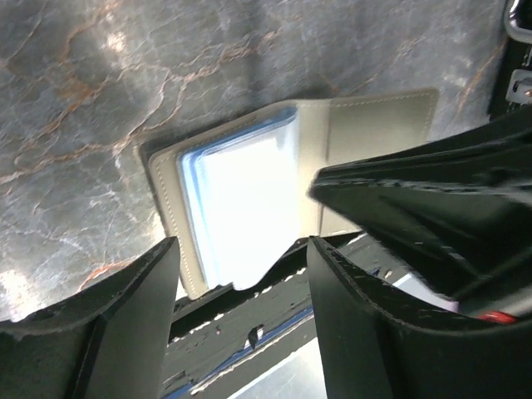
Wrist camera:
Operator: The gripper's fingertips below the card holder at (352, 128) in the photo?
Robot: yes
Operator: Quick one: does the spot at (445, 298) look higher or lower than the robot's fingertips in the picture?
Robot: lower
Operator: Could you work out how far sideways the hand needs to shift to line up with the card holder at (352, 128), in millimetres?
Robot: 60 millimetres right
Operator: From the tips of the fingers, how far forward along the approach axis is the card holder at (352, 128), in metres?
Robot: about 0.075 metres
